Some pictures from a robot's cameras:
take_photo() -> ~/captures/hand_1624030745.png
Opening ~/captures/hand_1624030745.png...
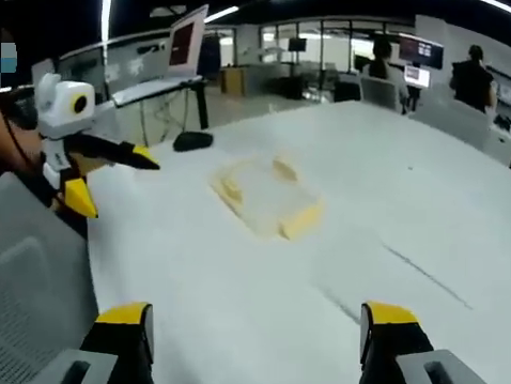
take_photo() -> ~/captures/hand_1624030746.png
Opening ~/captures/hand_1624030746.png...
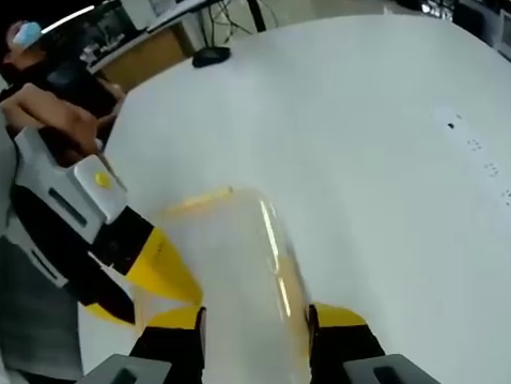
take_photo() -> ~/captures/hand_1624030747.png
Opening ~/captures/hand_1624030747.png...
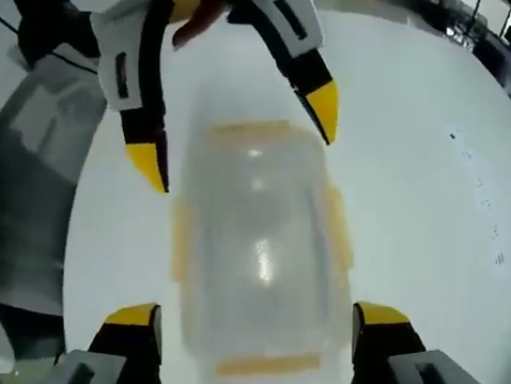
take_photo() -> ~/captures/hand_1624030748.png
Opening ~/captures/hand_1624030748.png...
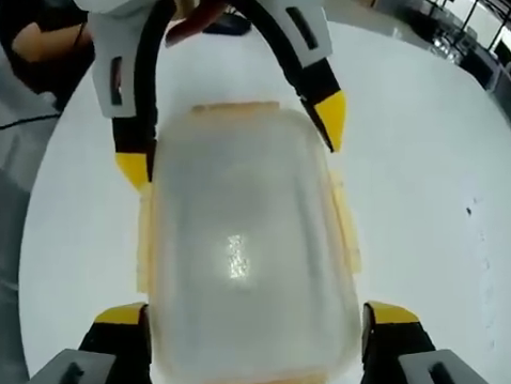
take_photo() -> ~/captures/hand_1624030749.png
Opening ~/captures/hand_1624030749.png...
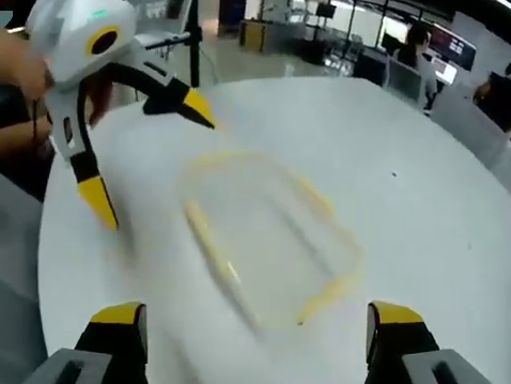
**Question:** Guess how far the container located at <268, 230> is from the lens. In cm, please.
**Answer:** about 26.5 centimeters

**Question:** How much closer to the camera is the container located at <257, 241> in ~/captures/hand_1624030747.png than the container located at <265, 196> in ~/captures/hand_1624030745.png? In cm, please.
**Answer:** 13.0 centimeters

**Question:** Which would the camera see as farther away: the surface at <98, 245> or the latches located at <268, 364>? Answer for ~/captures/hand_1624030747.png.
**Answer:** the surface at <98, 245>

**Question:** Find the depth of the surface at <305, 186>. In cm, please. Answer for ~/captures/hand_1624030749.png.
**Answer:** about 32.3 centimeters

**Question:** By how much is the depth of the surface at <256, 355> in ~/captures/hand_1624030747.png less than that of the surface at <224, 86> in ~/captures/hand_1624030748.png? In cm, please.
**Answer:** 10.0 centimeters

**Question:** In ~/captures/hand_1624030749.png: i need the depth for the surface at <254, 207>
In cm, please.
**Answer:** about 28.6 centimeters

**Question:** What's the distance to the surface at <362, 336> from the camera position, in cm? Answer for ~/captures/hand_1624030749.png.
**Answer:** about 17.8 centimeters

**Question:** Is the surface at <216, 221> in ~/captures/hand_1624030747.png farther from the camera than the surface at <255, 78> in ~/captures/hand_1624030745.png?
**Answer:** no

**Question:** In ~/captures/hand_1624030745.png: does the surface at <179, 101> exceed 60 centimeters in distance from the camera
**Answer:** yes

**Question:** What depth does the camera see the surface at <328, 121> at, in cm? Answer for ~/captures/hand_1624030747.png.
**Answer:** about 13.5 centimeters

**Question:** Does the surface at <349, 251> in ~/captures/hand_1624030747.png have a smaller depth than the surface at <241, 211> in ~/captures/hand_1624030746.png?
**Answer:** yes

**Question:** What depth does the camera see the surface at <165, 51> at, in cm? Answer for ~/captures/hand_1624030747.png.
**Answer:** about 39.5 centimeters

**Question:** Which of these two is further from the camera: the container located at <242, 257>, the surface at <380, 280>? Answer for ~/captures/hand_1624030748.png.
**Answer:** the surface at <380, 280>

